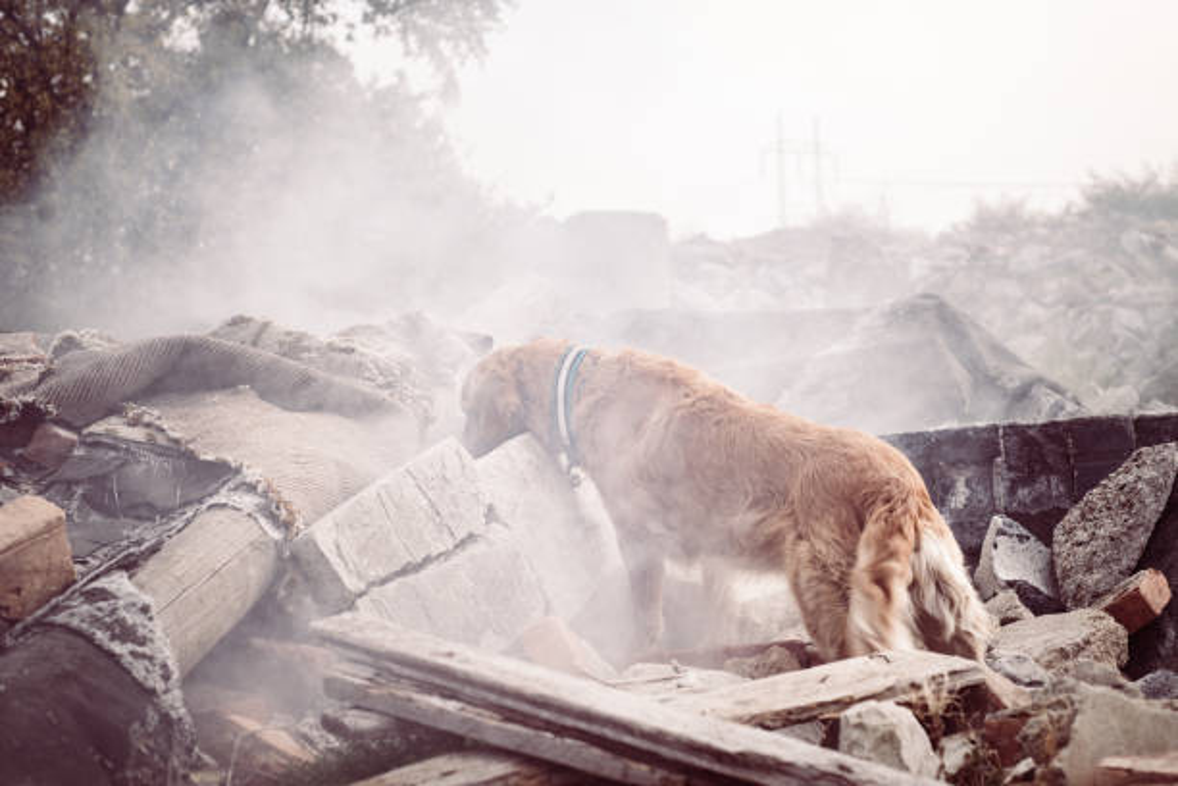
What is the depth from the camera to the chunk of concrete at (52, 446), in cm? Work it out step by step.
Edges: (64, 427), (34, 468)
True size across the view: about 23.0 cm
Size in the image = sqrt((64 - 34)^2 + (468 - 427)^2) = 51 px
Focal length: about 790 px
Distance from the camera = focal length * true size / size in the image = 790 * 23.0 / 51 = 356.3 cm
